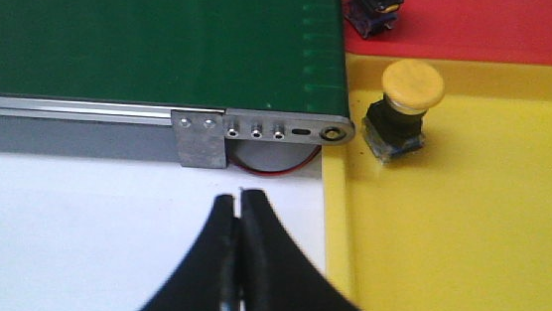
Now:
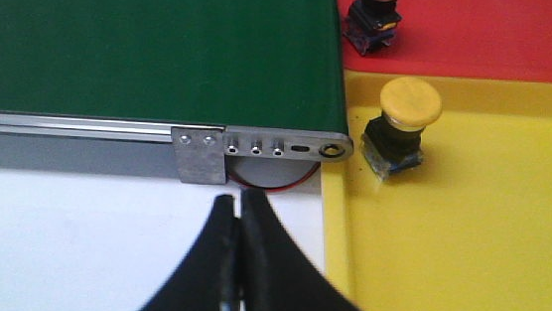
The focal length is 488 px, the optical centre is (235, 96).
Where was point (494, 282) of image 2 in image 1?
[494, 264]
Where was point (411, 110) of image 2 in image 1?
[413, 93]
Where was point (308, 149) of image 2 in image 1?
[309, 132]
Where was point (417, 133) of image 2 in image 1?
[419, 116]
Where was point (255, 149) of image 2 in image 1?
[256, 132]
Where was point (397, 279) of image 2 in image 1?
[397, 261]
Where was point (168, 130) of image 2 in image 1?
[168, 113]
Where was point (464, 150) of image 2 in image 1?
[465, 133]
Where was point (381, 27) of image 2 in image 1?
[384, 9]
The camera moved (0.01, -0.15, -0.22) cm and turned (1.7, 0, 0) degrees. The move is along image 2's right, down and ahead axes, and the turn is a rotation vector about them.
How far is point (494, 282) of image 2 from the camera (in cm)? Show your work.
Same point in image 1: (494, 264)
Lens distortion: small
Without the rotation = (494, 264) rotated by (-1.7, 0, 0) degrees = (497, 280)
Disparity in x = 497 - 494 = 3 px, too small to triangulate
Depth by eye: about 31.0 cm
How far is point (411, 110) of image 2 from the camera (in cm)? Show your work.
Same point in image 1: (413, 93)
Lens distortion: small
Without the rotation = (413, 93) rotated by (-1.7, 0, 0) degrees = (413, 107)
Disparity in y = 107 - 110 = -3 px, too small to triangulate
Depth by eye: about 30.0 cm
